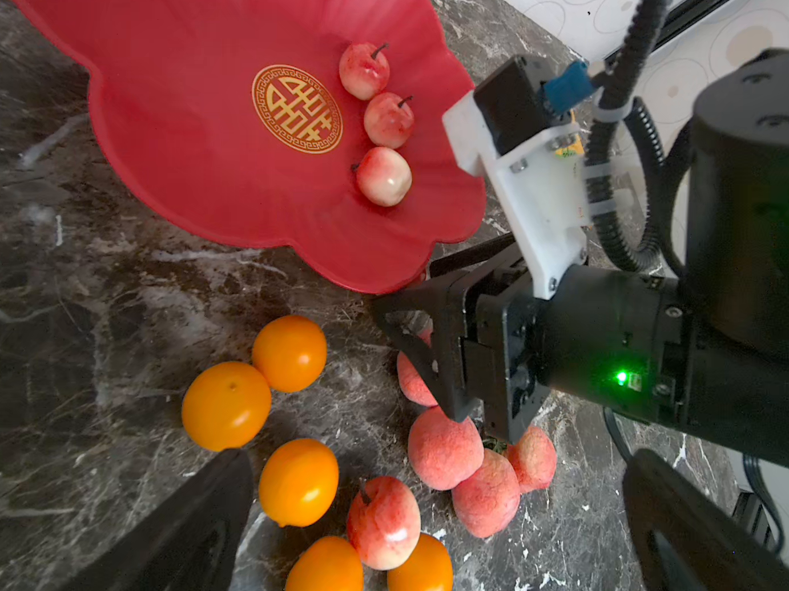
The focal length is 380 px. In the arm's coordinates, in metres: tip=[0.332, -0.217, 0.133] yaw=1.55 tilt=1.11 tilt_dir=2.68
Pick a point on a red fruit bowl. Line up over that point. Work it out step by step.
Red fruit bowl: at (177, 29)
Spot straight below the gripper: (286, 468)
Error right in the picture ≈ -0.090 m
Error up in the picture ≈ 0.199 m
Picture right, in the arm's axes = (cos(yaw), sin(yaw)) = (cos(1.55), sin(1.55)) = (0.021, 1.000)
Picture up, in the arm's axes = (-sin(yaw), cos(yaw)) = (-1.000, 0.021)
Move = error right × picture right + error up × picture up = -0.090 × (0.021, 1.000) + 0.199 × (-1.000, 0.021) = (-0.201, -0.086) m
Goal = tip + move = (0.332, -0.217) + (-0.201, -0.086) = (0.131, -0.303) m
Length of the move = √((-0.201)² + (-0.086)²) = 0.219 m
Lined up before moving (within 0.02 m)? 0.219 ≥ 0.02, so no
